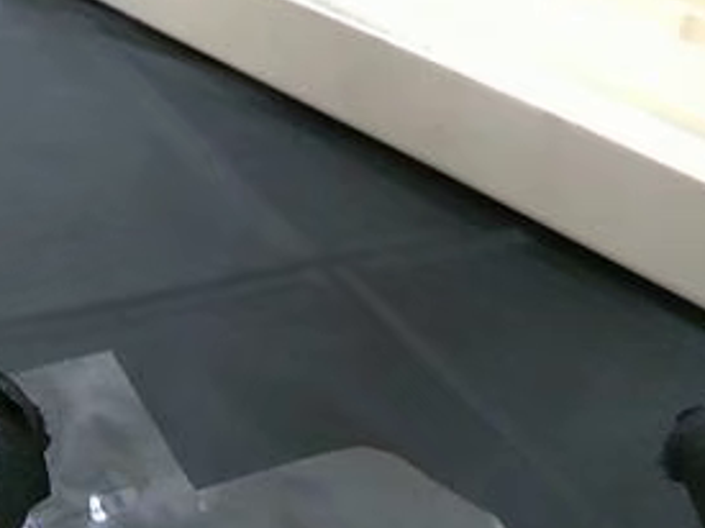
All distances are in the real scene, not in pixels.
The straight-line distance between the spot at pixel (321, 103) and the spot at pixel (414, 67) is 3.8 centimeters.
The spot at pixel (24, 403) lies at roughly 9.6 centimeters from the camera.
The spot at pixel (219, 101) lies at roughly 36.7 centimeters from the camera.
